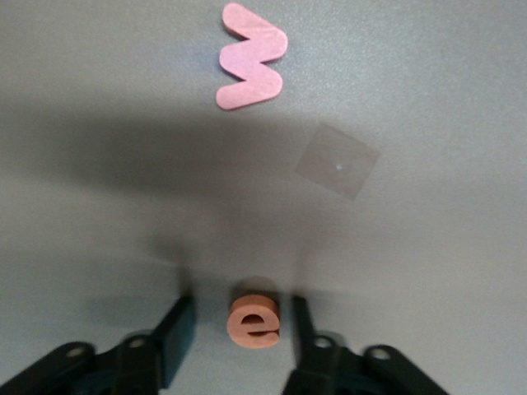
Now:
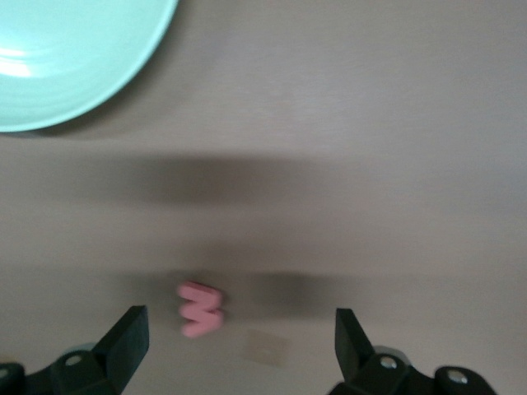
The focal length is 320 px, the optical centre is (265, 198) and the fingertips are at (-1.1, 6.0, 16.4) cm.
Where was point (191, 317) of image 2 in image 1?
[234, 69]
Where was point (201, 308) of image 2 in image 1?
[252, 50]
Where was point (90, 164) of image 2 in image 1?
out of view
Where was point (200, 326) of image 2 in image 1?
[245, 86]
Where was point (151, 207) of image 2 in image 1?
out of view
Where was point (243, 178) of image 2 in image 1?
out of view
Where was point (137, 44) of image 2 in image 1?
out of view
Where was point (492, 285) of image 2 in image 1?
out of view
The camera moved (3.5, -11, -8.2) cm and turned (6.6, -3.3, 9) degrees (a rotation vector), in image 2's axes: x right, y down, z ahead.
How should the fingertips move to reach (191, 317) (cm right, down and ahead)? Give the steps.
Same point in image 1: (234, 69)
Lens distortion: small
Without the rotation = (234, 69) rotated by (-6.6, 3.3, -9) degrees = (237, 115)
Shift in y = 115 - 317 = -202 px
Pixels from centre = 115 - 198 = -83 px
Depth = (focal length * move down - pixels from centre * move ahead) / shift = (320 * (-11) - (-83) * (-8.2)) / (-202) = (-3520 - 680.6) / (-202) = -4200.6 / (-202) = 20.8 cm
Right of the camera = (x - centre x) * depth / focal length = (191 - 265) * 20.8 / 320 = -4.8 cm
Down from the camera = (y - centre y) * depth / focal length = (317 - 198) * 20.8 / 320 = 7.7 cm
Offset = (right, down, depth) - fingertips = (-4.8, 7.7, 20.8) - (-1.1, 6.0, 16.4) = (-3.7, 1.7, 4.4) cm
Would closing now pinch that exact spot? no
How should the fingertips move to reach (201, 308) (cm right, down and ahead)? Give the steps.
Same point in image 1: (252, 50)
Lens distortion: small
Without the rotation = (252, 50) rotated by (-6.6, 3.3, -9) degrees = (251, 95)
Shift in y = 95 - 308 = -213 px
Pixels from centre = 95 - 198 = -103 px
Depth = (focal length * move down - pixels from centre * move ahead) / shift = (320 * (-11) - (-103) * (-8.2)) / (-213) = (-3520 - 844.6) / (-213) = -4364.6 / (-213) = 20.5 cm
Right of the camera = (x - centre x) * depth / focal length = (201 - 265) * 20.5 / 320 = -4.1 cm
Down from the camera = (y - centre y) * depth / focal length = (308 - 198) * 20.5 / 320 = 7.0 cm
Offset = (right, down, depth) - fingertips = (-4.1, 7.0, 20.5) - (-1.1, 6.0, 16.4) = (-3.0, 1.0, 4.1) cm
Would closing now pinch that exact spot? no
